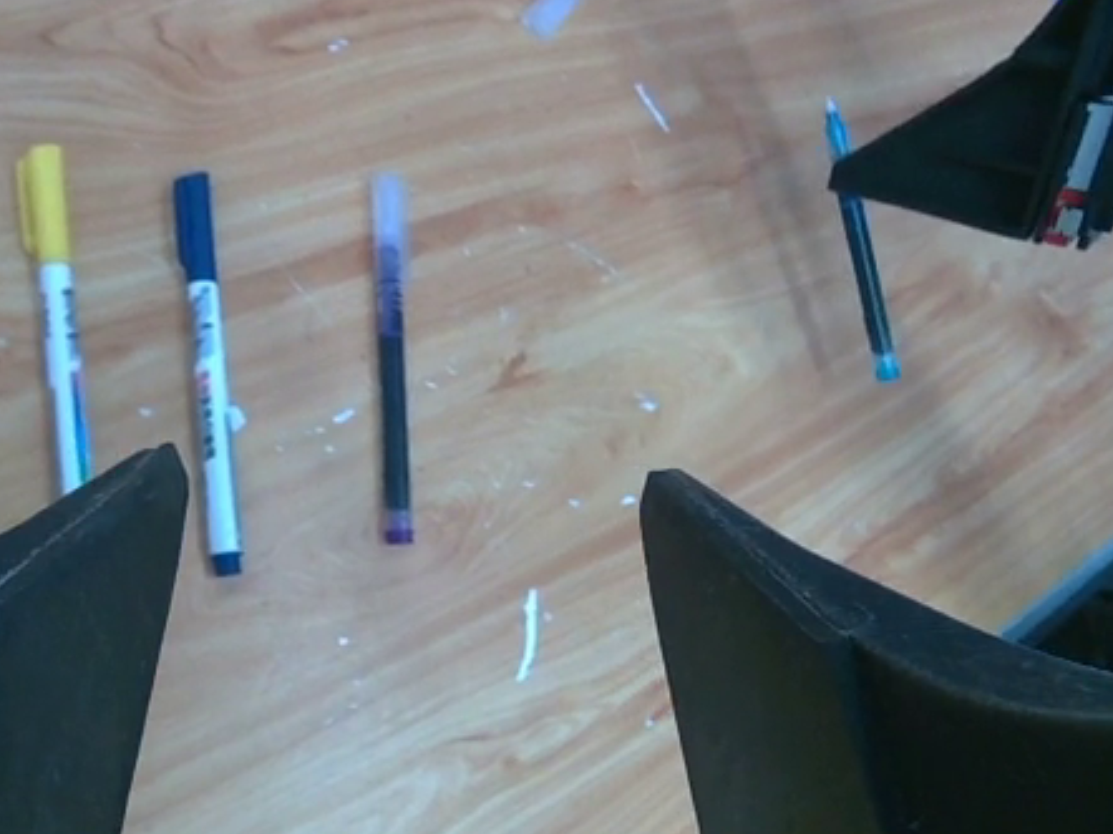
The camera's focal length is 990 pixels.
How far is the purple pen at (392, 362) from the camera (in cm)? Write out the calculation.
Physical span: about 14.1 cm
Endpoints: (389, 174), (395, 542)
Span in the image = sqrt((395 - 389)^2 + (542 - 174)^2) = 368 px
Depth = focal length * physical span / span in the image = 990 * 14.1 / 368 = 37.9 cm
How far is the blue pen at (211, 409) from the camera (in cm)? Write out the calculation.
Physical span: about 13.7 cm
Endpoints: (190, 176), (226, 574)
Span in the image = sqrt((226 - 190)^2 + (574 - 176)^2) = 400 px
Depth = focal length * physical span / span in the image = 990 * 13.7 / 400 = 33.9 cm
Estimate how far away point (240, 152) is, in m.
0.37
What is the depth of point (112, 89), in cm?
35.2
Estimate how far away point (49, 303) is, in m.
0.32
